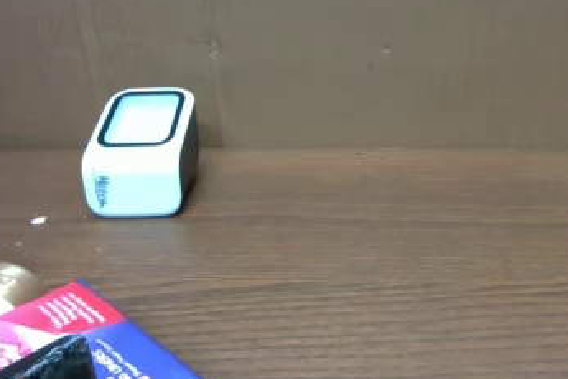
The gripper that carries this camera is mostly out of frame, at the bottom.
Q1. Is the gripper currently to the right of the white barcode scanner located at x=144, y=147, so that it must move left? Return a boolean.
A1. true

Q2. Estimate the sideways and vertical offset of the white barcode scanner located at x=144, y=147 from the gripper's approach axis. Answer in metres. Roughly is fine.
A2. left: 0.19m, then down: 0.12m

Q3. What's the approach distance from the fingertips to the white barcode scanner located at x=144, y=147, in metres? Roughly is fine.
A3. about 0.38m

